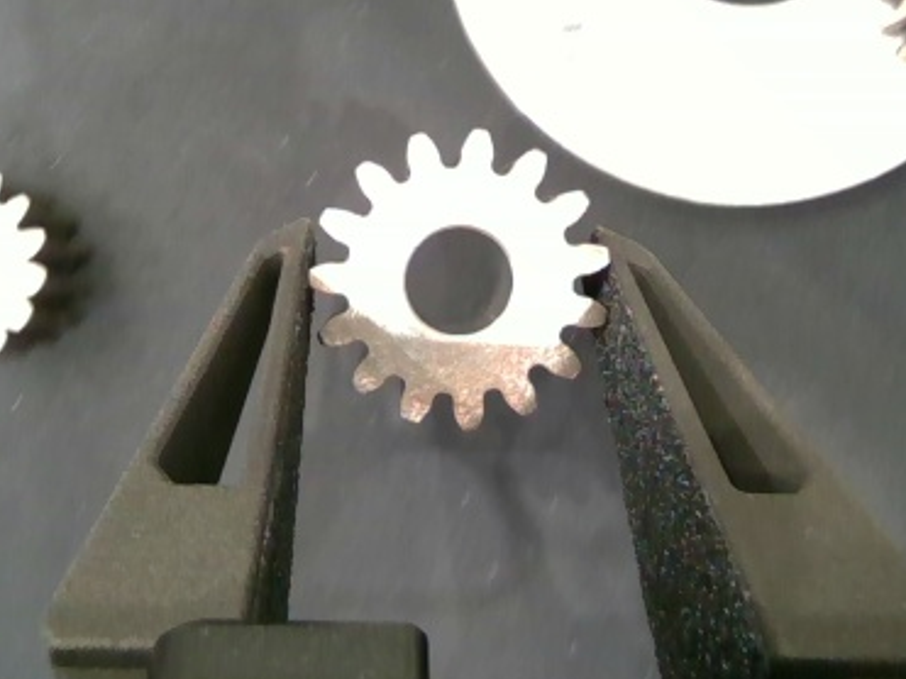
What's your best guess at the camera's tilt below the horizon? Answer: 85 deg
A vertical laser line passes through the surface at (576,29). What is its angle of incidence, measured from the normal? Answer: 8 deg
